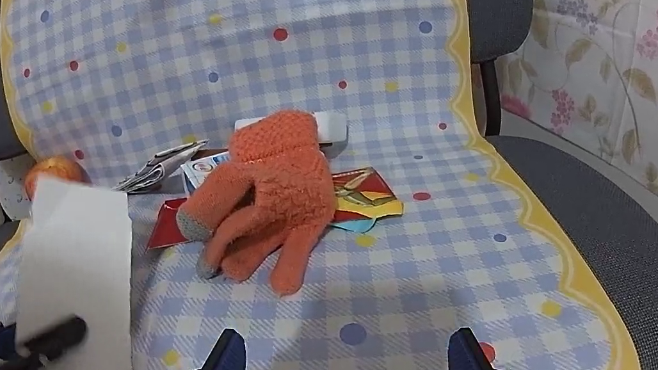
The answer for where the orange glove at (x=278, y=164) is vertically in the image relative to the white paper at (x=76, y=248) is up.
Moving the orange glove at (x=278, y=164) over to the white paper at (x=76, y=248) requires a horizontal shift in the frame to the left.
